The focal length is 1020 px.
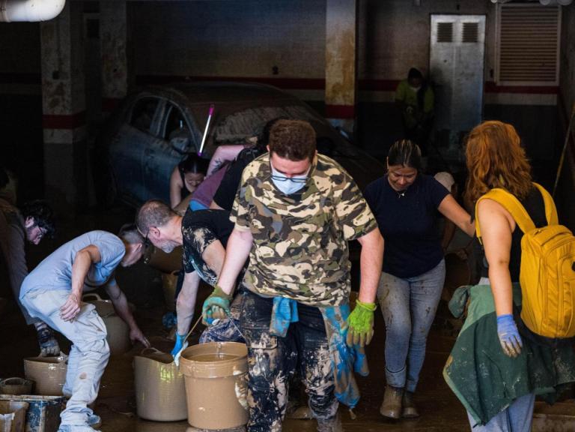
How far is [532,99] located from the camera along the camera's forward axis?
15.2m

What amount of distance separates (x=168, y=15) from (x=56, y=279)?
421 inches

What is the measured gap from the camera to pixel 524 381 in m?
4.45

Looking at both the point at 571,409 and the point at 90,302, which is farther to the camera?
the point at 90,302

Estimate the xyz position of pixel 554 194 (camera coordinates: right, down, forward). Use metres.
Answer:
(2.56, -0.21, 9.85)

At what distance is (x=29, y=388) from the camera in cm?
596

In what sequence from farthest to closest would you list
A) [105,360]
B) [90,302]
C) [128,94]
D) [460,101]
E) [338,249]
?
[460,101] > [128,94] > [90,302] > [105,360] > [338,249]

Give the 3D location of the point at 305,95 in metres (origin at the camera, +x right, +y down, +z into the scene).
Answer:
(0.27, -1.83, 15.63)

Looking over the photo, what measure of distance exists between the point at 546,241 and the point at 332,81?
28.7 feet

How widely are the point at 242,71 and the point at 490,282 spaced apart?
38.4 feet

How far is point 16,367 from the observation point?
691 centimetres

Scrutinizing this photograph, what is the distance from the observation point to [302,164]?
4657mm

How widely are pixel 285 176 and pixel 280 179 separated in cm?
4

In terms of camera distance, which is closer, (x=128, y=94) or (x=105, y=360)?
(x=105, y=360)

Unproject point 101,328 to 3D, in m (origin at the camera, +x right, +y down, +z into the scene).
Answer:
(-1.06, 0.64, 5.80)

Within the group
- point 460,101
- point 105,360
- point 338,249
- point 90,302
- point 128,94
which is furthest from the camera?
point 460,101

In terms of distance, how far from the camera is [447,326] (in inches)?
302

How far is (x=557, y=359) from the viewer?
454 centimetres

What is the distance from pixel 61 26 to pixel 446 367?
8.27 meters

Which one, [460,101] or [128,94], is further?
[460,101]

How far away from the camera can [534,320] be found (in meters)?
4.37

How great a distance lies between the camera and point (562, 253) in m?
4.32

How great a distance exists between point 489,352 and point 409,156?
138 centimetres
